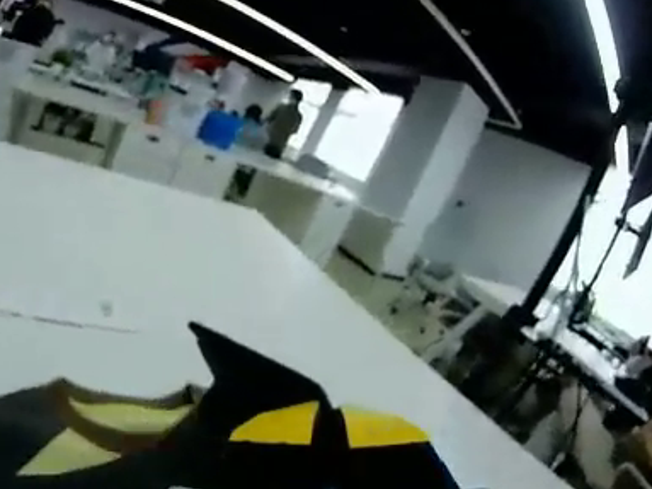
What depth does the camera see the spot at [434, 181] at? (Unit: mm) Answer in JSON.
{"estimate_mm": 3998}
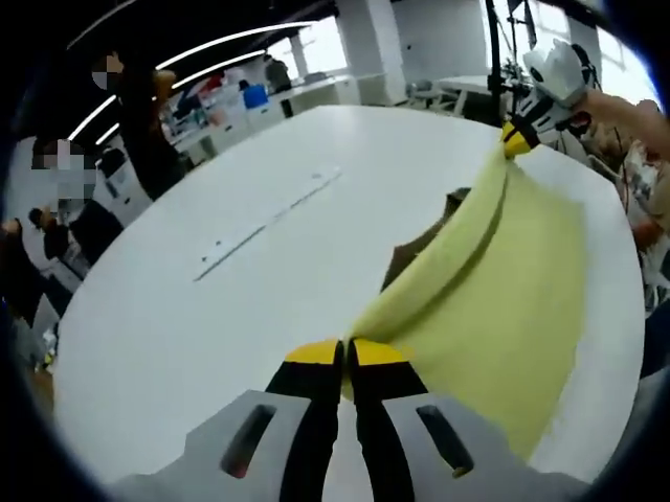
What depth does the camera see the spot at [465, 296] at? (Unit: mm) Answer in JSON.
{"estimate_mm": 162}
